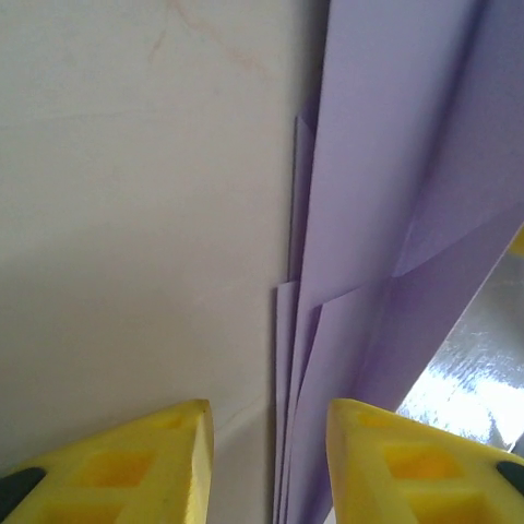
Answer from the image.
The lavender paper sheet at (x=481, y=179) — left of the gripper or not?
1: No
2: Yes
1
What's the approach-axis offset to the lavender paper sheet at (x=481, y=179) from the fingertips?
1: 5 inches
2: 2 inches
2
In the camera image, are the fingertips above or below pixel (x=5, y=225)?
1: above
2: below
2
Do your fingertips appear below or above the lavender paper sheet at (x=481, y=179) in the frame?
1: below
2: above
1
